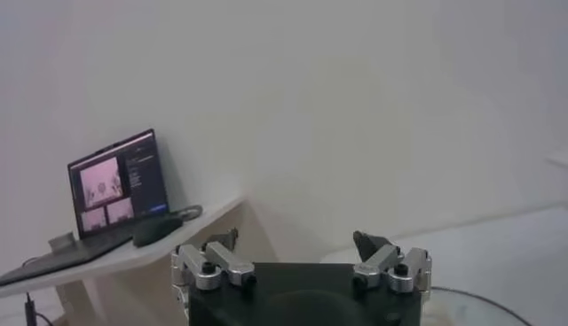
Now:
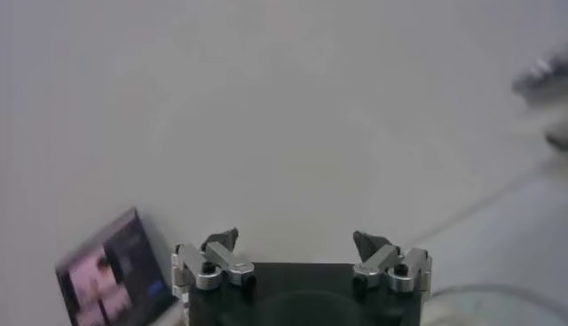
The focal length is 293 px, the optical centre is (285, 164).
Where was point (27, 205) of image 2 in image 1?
[49, 96]
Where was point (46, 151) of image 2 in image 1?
[76, 48]
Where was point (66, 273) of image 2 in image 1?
[77, 170]
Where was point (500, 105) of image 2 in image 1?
[553, 124]
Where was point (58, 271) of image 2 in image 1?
[69, 167]
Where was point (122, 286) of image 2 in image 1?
[128, 198]
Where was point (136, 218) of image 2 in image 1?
[152, 137]
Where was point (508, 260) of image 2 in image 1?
[506, 277]
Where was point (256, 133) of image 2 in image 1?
[290, 84]
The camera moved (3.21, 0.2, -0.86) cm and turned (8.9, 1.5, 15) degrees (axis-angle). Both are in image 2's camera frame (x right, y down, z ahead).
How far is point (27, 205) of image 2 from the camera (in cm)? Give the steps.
In image 1: (49, 96)
Lens distortion: small
Without the rotation = (49, 96) rotated by (-8.9, -1.5, -15) degrees = (34, 206)
Parallax in x = 34 − 27 = 7 px, too small to triangulate
Depth ≈ 95.2 cm
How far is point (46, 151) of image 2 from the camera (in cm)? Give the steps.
In image 1: (76, 48)
Lens distortion: small
Without the rotation = (76, 48) rotated by (-8.9, -1.5, -15) degrees = (55, 153)
Parallax in x = 55 − 46 = 9 px, too small to triangulate
Depth ≈ 91.2 cm
